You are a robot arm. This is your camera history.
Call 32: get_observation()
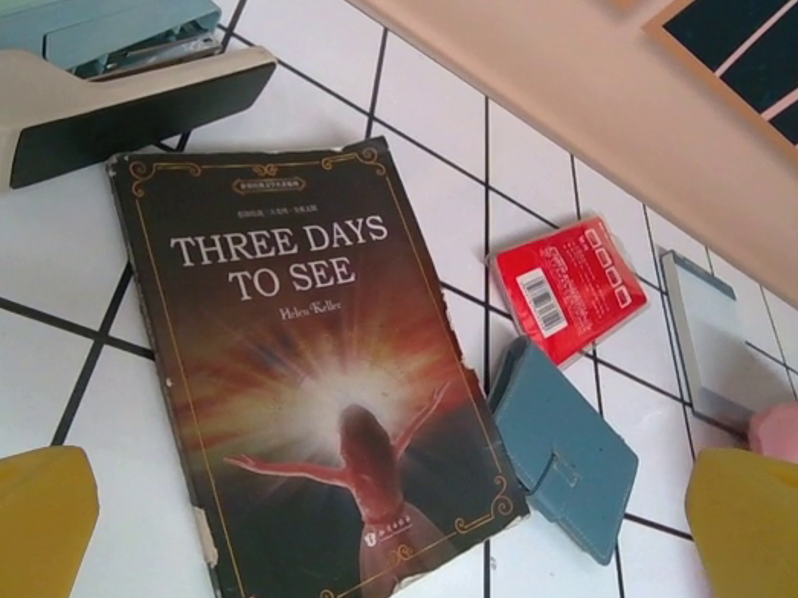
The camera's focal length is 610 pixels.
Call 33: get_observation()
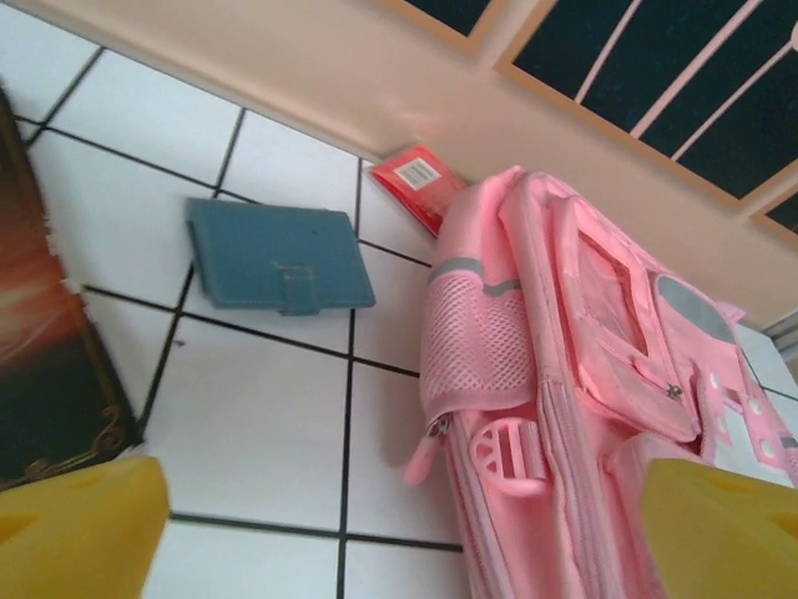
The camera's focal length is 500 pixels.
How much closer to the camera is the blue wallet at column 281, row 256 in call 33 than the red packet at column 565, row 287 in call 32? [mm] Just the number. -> 120
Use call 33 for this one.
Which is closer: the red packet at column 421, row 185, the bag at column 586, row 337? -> bag
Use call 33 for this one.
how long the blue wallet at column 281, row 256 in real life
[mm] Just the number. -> 106
